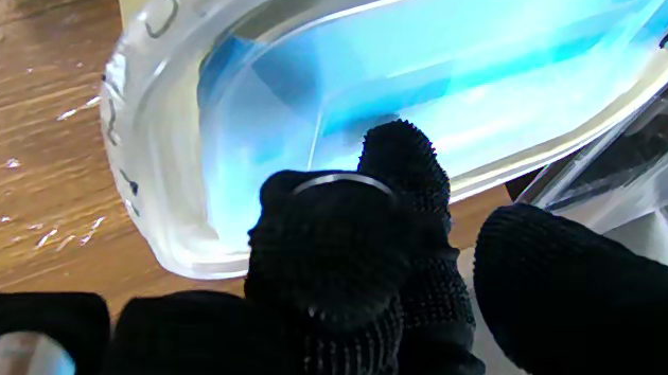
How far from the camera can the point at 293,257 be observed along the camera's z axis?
62 mm

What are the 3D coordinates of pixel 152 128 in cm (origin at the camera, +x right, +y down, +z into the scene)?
(-3.2, -1.0, 9.9)

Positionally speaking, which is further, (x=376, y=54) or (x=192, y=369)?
(x=376, y=54)

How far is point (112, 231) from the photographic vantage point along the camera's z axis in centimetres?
21.1

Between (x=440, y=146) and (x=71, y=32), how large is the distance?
0.325 feet

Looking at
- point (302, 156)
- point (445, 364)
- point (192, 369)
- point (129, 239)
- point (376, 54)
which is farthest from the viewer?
point (129, 239)

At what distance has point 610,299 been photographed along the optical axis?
76 mm

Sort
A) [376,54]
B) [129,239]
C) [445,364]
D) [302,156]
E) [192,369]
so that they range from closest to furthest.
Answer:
[192,369], [445,364], [376,54], [302,156], [129,239]

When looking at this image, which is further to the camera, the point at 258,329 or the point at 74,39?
the point at 74,39

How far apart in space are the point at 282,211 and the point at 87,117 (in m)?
0.108

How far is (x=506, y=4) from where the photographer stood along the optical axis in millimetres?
120

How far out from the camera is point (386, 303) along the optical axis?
64mm

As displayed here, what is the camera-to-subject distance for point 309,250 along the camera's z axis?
0.062 m

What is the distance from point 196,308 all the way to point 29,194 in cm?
13.9

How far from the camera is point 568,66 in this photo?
15.9 cm

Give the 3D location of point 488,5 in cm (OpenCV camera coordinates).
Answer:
(2.9, -3.5, 11.7)

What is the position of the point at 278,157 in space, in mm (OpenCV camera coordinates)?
(-13, -7, 131)

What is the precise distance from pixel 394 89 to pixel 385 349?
0.248 feet

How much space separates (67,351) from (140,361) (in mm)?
11

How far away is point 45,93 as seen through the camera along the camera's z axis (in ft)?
0.451

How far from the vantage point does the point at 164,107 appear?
0.316 feet

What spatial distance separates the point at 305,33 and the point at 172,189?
43 mm
